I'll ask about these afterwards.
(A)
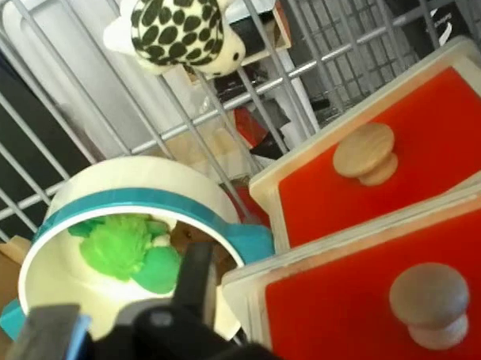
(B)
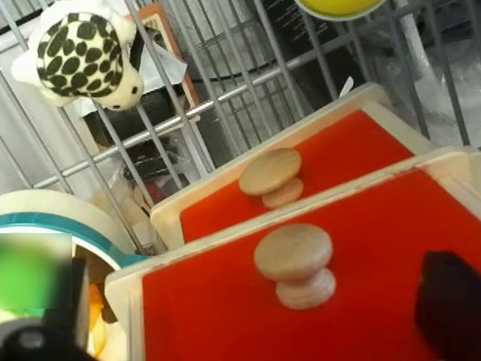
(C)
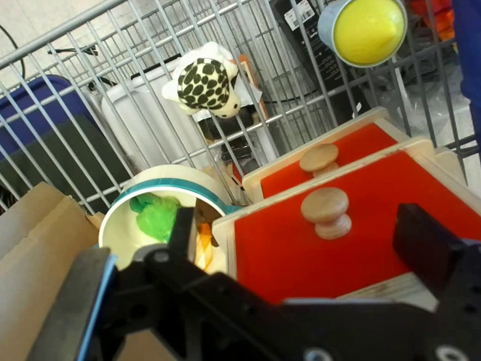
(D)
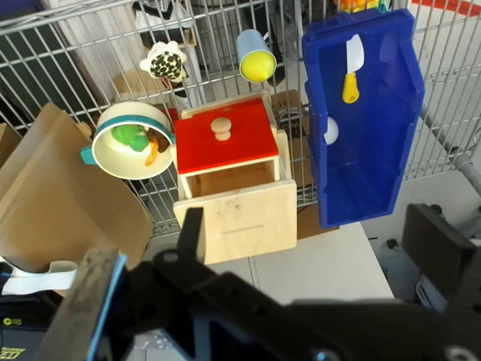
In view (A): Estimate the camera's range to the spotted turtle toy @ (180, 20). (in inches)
10.6

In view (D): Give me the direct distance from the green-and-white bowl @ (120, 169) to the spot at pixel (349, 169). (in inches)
16.7

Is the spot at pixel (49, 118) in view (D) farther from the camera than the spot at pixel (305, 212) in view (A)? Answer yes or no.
Yes.

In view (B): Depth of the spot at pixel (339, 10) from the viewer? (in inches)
10.4

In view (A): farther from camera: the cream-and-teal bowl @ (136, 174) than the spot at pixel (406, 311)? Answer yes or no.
Yes.

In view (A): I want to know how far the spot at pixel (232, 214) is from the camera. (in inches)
13.0

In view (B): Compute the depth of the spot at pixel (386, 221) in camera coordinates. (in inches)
8.7

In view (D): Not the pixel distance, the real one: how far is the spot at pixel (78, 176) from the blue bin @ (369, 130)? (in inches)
19.2

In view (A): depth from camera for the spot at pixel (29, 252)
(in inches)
11.8

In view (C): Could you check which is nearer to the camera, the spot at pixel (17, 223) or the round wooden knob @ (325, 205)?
round wooden knob @ (325, 205)

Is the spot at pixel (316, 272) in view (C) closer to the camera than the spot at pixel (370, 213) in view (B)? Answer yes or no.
Yes.

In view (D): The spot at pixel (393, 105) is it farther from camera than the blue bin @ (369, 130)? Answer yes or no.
No.

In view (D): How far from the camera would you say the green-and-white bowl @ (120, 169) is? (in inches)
23.4

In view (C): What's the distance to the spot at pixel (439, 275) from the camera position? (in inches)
5.2

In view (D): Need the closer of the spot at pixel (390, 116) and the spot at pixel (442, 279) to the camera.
spot at pixel (442, 279)

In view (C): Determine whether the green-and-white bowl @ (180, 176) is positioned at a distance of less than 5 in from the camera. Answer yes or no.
No.

